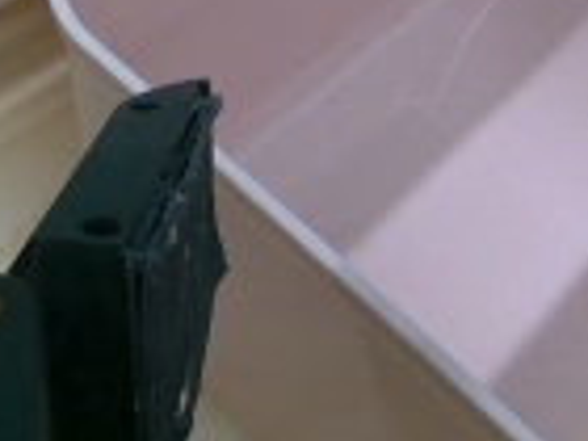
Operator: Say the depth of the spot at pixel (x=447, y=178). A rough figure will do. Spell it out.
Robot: thirty centimetres
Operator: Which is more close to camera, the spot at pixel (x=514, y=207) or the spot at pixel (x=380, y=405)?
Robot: the spot at pixel (x=380, y=405)
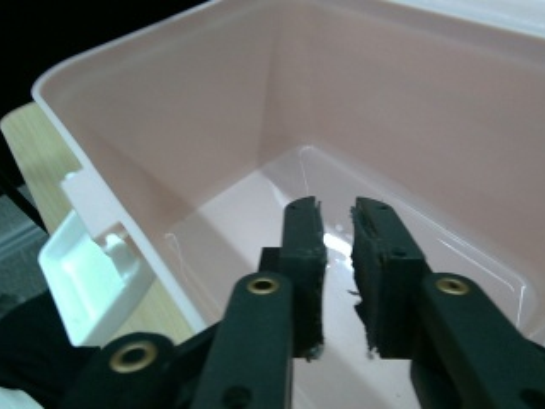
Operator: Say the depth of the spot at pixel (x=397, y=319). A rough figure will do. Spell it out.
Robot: seven centimetres
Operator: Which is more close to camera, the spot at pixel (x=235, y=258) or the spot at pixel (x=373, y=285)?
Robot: the spot at pixel (x=373, y=285)
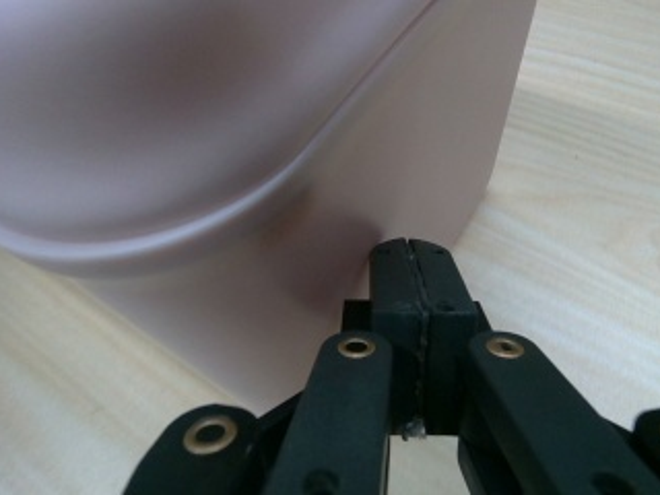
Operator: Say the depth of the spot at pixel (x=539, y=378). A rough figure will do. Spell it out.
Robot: six centimetres
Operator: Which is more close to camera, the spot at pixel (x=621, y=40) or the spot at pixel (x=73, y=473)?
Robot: the spot at pixel (x=73, y=473)
